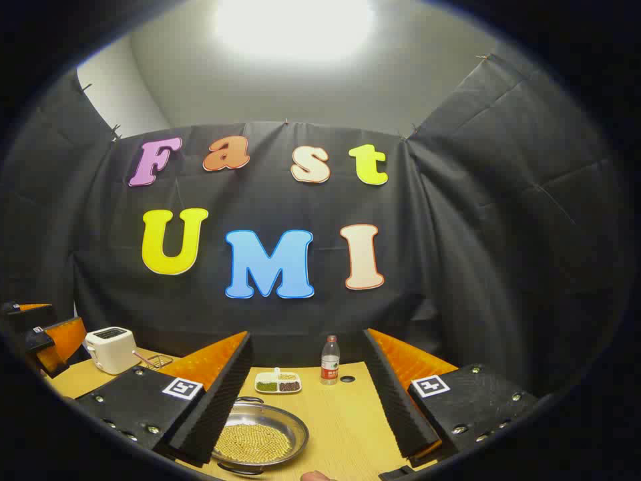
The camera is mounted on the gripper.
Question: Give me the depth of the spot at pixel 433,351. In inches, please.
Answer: 28.4 inches, roughly.

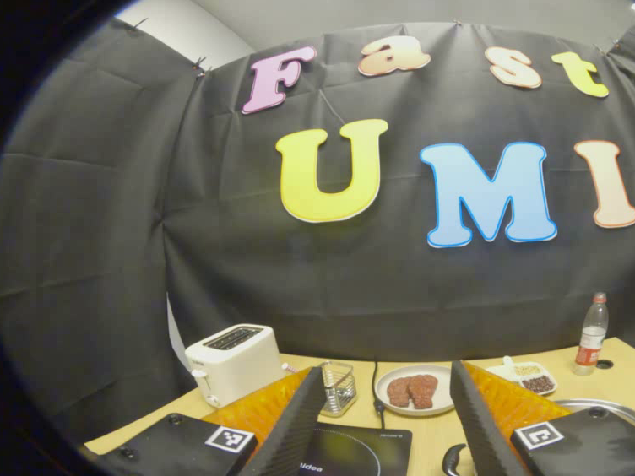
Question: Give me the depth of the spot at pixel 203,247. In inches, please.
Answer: 36.6 inches, roughly.

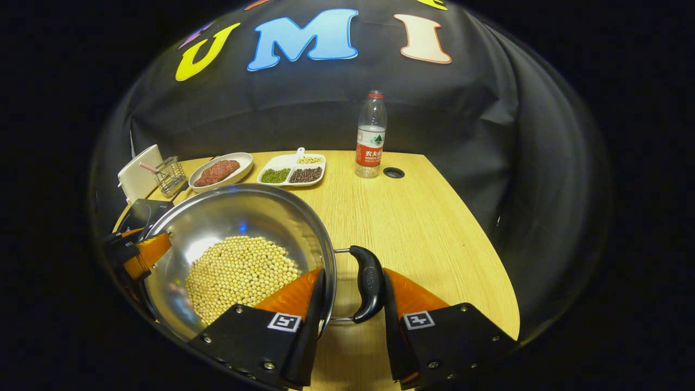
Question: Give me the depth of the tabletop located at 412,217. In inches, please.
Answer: 11.6 inches, roughly.

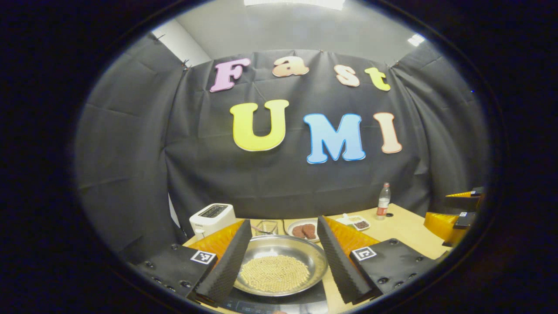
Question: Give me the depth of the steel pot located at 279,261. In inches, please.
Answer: 13.1 inches, roughly.

